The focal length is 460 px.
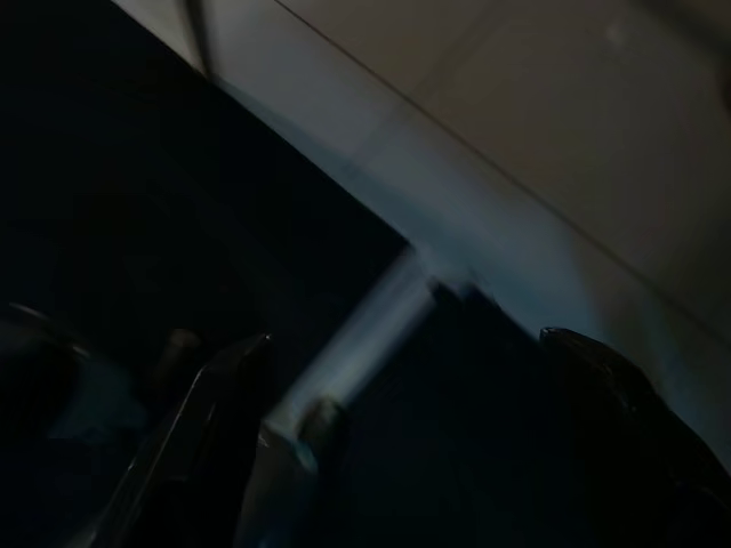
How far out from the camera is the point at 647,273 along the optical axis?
2.595 ft

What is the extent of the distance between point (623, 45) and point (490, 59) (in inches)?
9.23

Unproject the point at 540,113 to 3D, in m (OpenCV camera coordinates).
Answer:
(0.306, -0.271, 0.810)

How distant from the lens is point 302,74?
84.6 centimetres

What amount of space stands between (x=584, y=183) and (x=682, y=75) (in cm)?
26.0

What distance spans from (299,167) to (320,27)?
10.78 inches

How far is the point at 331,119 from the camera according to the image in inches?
32.53

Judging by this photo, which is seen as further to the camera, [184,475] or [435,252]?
[435,252]

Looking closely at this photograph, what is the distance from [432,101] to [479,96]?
82 millimetres

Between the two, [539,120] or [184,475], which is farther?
[539,120]

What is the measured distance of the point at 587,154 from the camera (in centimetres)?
80.2

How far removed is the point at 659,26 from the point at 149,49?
3.045ft

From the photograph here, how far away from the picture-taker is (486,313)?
2.414 feet

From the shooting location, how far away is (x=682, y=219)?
79.7 cm

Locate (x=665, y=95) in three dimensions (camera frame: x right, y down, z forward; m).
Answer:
(0.522, -0.302, 0.808)

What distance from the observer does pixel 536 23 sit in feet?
2.74

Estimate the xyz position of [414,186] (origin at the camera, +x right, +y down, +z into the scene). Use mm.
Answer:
(84, -140, 794)

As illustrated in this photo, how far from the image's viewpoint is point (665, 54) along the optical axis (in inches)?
32.15

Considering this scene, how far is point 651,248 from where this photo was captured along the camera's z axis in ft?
2.60

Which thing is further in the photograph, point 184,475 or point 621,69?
point 621,69

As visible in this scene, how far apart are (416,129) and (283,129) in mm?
234
